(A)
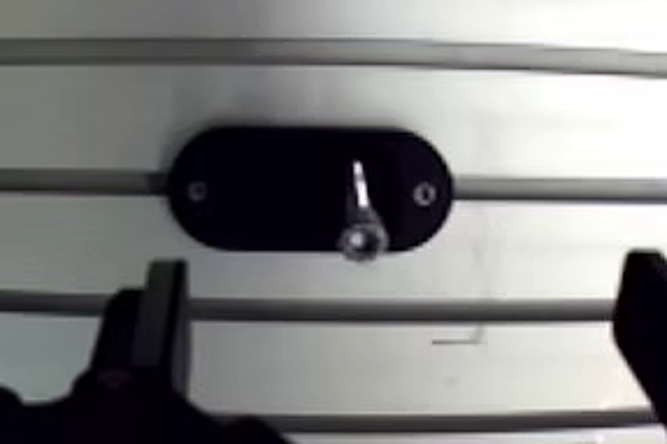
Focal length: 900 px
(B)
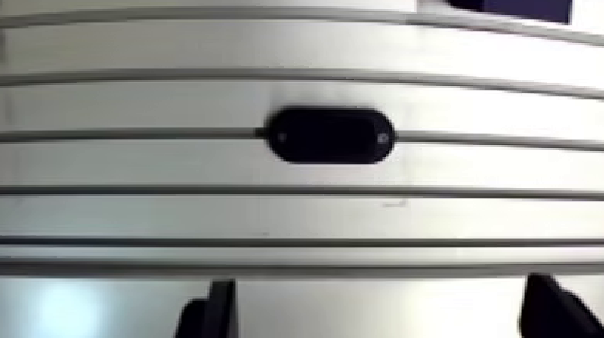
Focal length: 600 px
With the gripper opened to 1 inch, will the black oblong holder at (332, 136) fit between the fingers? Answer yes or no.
No
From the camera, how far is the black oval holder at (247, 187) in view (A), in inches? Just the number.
12.7
